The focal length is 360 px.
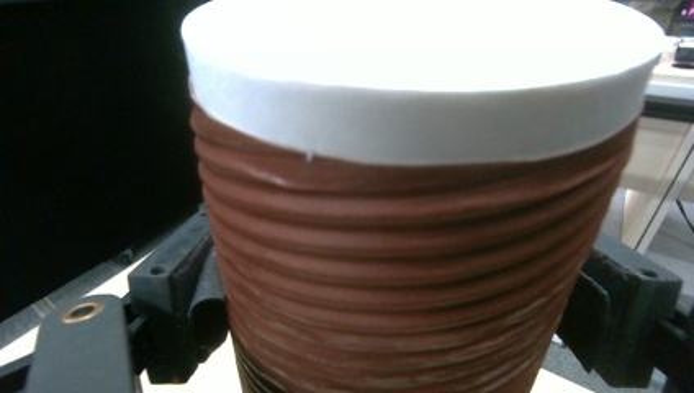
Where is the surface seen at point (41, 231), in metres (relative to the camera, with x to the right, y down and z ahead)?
(-0.763, 0.089, 0.884)

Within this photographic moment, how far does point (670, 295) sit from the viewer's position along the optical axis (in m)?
0.065

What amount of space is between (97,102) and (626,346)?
3.691 feet

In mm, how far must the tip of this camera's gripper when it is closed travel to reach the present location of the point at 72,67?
1032

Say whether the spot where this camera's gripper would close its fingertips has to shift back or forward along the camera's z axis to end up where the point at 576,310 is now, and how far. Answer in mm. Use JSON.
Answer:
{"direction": "back", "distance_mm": 37}

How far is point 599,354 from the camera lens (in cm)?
7.2

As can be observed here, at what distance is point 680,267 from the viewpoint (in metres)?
1.374

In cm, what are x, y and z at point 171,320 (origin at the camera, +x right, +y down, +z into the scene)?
(-3.3, 2.3, 6.6)

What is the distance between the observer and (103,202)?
0.994 metres

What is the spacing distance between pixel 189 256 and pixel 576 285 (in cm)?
8.1

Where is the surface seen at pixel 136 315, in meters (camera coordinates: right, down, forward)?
(-0.039, 0.022, 0.067)

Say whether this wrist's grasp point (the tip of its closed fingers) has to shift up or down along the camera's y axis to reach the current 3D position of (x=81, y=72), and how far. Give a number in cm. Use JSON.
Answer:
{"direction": "up", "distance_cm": 30.7}

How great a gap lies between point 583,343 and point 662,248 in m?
1.881

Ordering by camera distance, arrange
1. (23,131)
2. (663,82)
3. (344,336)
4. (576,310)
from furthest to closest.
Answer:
(663,82)
(23,131)
(576,310)
(344,336)

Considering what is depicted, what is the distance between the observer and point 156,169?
1.103m

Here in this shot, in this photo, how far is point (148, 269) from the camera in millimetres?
66

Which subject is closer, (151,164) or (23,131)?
(23,131)

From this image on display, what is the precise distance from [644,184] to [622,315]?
1585 mm

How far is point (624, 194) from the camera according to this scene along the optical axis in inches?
70.10

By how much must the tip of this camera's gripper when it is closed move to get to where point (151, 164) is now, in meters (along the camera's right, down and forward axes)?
(-0.606, -0.103, 0.972)

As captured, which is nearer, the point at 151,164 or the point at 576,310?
the point at 576,310

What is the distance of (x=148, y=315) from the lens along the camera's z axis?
6.6 centimetres

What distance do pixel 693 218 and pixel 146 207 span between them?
2218 millimetres

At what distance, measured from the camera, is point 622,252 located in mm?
71

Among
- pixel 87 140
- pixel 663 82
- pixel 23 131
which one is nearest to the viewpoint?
pixel 23 131

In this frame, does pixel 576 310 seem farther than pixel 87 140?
No
